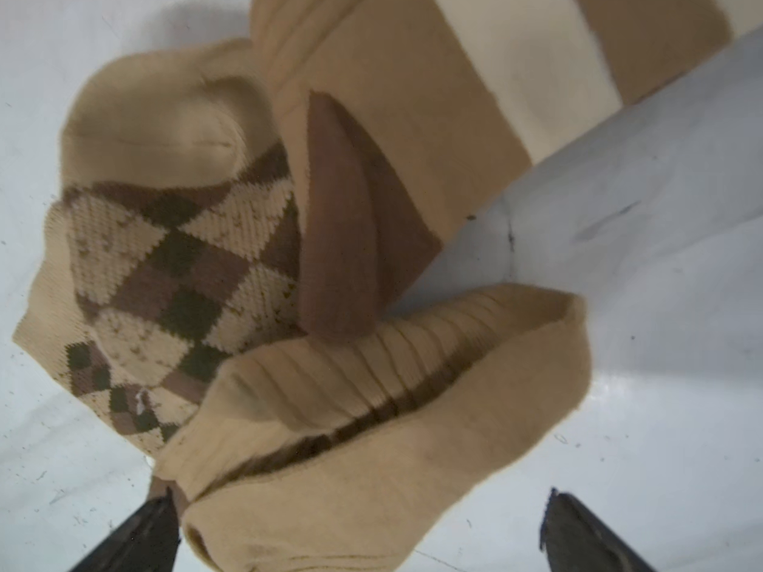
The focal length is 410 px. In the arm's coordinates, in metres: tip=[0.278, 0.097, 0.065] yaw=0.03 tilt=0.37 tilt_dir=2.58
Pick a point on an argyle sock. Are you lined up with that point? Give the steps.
Argyle sock: at (169, 264)
Going straight down, the gripper lands at: (405, 403)
Error right in the image: about -0.058 m
Error up in the image: about 0.051 m
Image right, in the arm's axes = (cos(yaw), sin(yaw)) = (cos(0.03), sin(0.03)) = (1.000, 0.030)
Image up, in the arm's axes = (-sin(yaw), cos(yaw)) = (-0.030, 1.000)
Move = error right * image right + error up * image up = -0.058 * (1.000, 0.030) + 0.051 * (-0.030, 1.000) = (-0.060, 0.049) m
Goal = tip + move = (0.278, 0.097) + (-0.060, 0.049) = (0.218, 0.146) m
Distance to move = sqrt((-0.060)^2 + 0.049^2) = 0.077 m
Lined up (within 0.02 m)? 0.077 >= 0.02, so no
